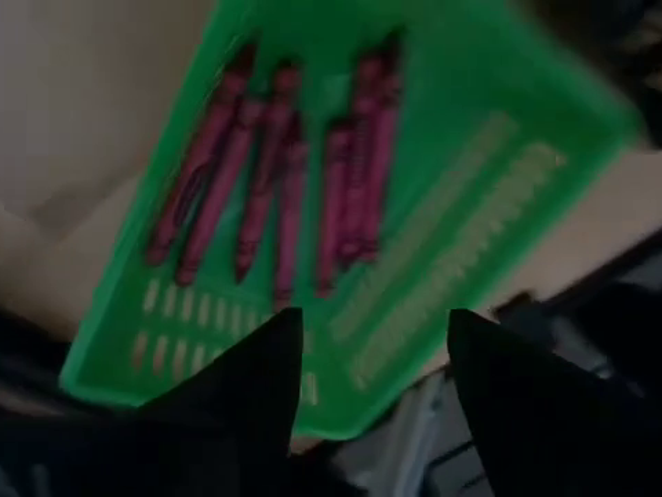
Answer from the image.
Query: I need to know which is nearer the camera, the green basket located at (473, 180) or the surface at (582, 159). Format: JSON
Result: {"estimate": "surface at (582, 159)"}
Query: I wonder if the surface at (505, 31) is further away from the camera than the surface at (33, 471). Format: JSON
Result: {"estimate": true}
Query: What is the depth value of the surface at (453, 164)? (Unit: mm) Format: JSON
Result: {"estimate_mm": 174}
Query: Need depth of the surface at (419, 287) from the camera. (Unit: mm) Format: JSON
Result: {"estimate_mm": 172}
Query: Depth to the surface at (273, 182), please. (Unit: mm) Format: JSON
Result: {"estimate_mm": 166}
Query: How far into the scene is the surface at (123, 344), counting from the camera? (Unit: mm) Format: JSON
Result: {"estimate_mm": 155}
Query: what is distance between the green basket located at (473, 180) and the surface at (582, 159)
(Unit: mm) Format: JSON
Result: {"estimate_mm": 39}
